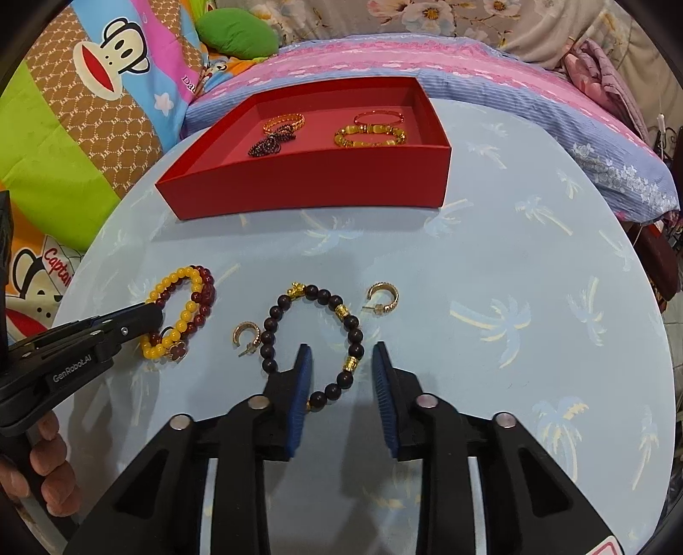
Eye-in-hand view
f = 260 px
Prompt: The point at (322, 470) vs the point at (247, 123), which is nearer the lens? Tell me briefly.
Response: The point at (322, 470), I think.

Prompt: Give me the direct distance from the point at (144, 211) to the point at (322, 470). Give it in cm. Tell me briefly.
Response: approx 33.6 cm

Prompt: Need depth of the point at (144, 211) from the camera. Give it in cm. Tell me briefly.
Response: 25.4 cm or so.

Prompt: When you look at this photo, can you tell me which of the two, the point at (181, 287) or the point at (544, 143), is positioned farther away from the camera that took it? Answer in a sentence.
Response: The point at (544, 143), it's more distant.

Prompt: Does the gap between the lens and the point at (345, 144) exceed 14 cm? (yes/no)
Response: Yes.

Prompt: How far does the camera sit from the point at (151, 447), in cm? Tell me briefly.
Response: Looks like 5.0 cm.

Prompt: How long would a straight line from the point at (544, 143) to the point at (247, 123) be, in cm? Answer in a sentence.
Response: They're about 41.2 cm apart.

Prompt: How far would I have to move to get from the point at (151, 447) to the point at (345, 144) in a straight line, in cm? Tell me briefly.
Response: 27.3 cm or so.

